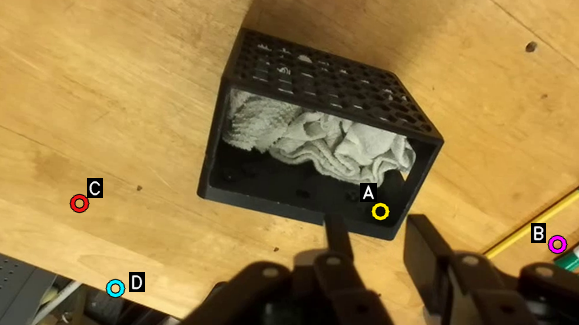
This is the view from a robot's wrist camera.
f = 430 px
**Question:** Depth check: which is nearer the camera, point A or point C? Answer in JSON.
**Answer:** {"estimate": "point A"}

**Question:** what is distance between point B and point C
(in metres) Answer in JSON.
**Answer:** {"estimate_m": 0.506}

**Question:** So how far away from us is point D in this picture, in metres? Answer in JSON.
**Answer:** {"estimate_m": 0.487}

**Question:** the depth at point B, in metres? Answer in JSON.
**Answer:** {"estimate_m": 0.467}

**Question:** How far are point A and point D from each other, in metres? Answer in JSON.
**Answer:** {"estimate_m": 0.343}

